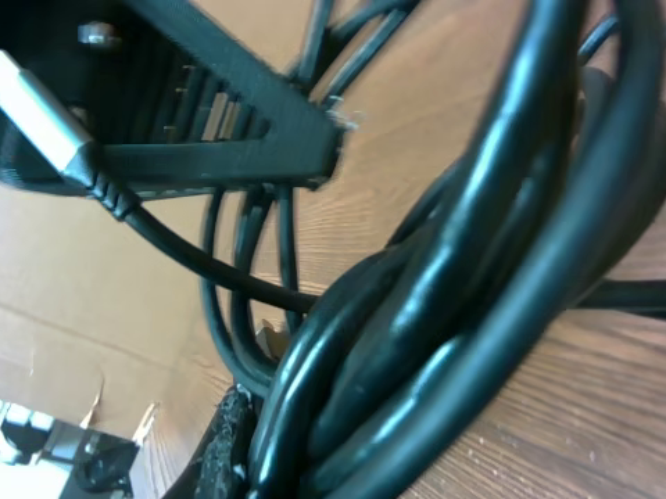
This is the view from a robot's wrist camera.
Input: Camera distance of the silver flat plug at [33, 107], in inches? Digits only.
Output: 3.8
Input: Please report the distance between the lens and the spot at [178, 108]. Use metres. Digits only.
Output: 0.114
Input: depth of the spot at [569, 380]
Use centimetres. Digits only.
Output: 26.1
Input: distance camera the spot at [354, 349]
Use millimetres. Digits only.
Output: 70
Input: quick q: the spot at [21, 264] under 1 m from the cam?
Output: yep
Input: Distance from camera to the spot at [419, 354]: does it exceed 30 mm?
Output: yep
